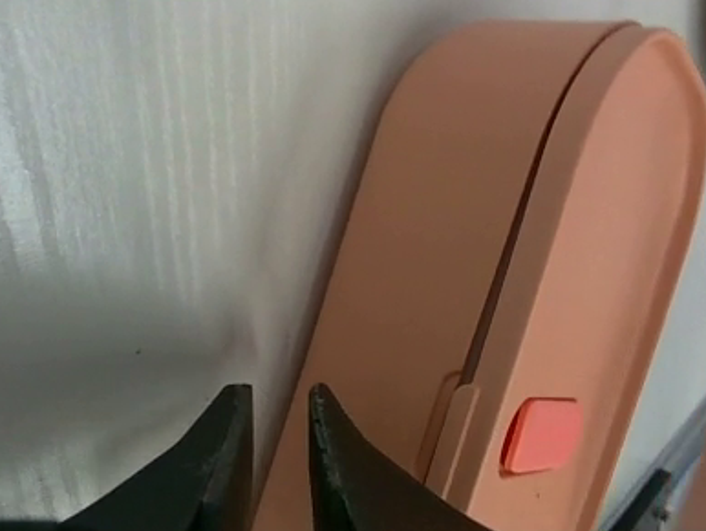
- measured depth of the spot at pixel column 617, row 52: 146 millimetres
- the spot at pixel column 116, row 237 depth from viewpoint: 121 millimetres
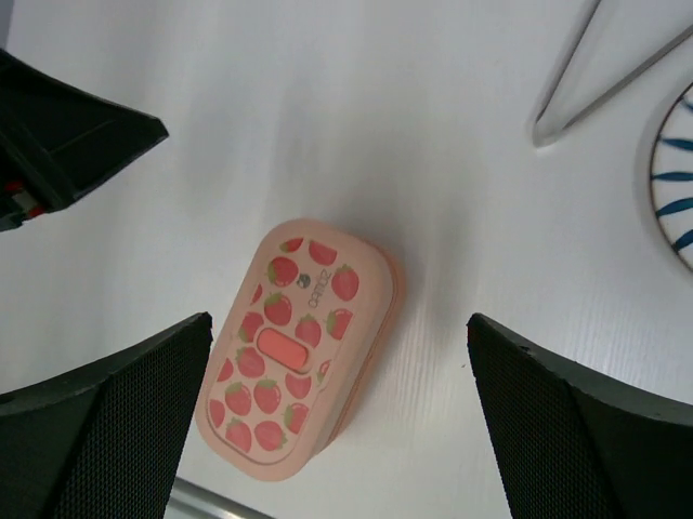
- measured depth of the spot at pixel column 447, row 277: 363 millimetres
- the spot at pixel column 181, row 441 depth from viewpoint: 121 millimetres
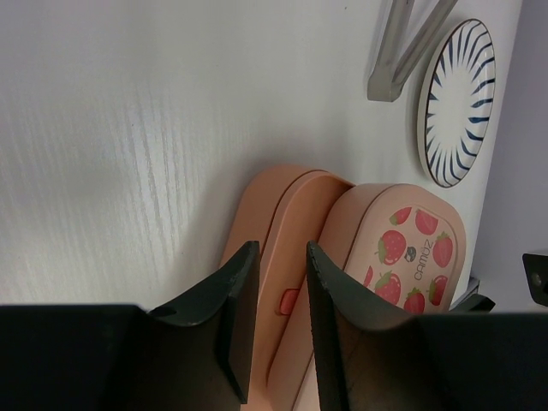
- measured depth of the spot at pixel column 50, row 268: 172 millimetres
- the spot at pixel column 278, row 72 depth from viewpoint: 239 millimetres
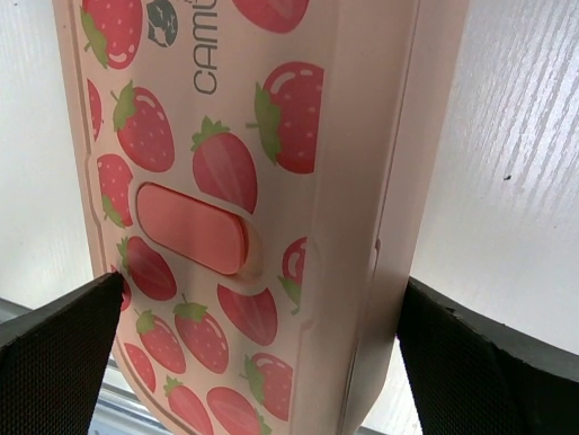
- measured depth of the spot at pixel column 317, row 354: 114 millimetres
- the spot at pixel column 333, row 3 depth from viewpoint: 82 millimetres
